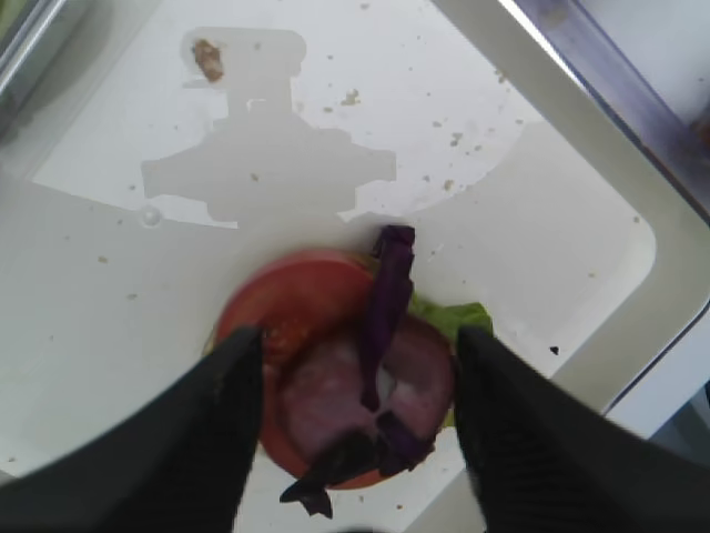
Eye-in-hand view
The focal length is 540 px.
| the meat patty at pixel (x=334, y=389) left-right offset from the jaws | 8 millimetres left |
| the tomato slice at pixel (x=290, y=305) left-right offset from the jaws | 21 millimetres left |
| the tomato slice at pixel (x=290, y=305) forward separation from the jaw tips along the approach axis | 50 millimetres |
| EE vertical move in image to aim at the meat patty at pixel (x=334, y=389) | down |
| the meat patty at pixel (x=334, y=389) depth along approach from the jaw tips | 43 millimetres |
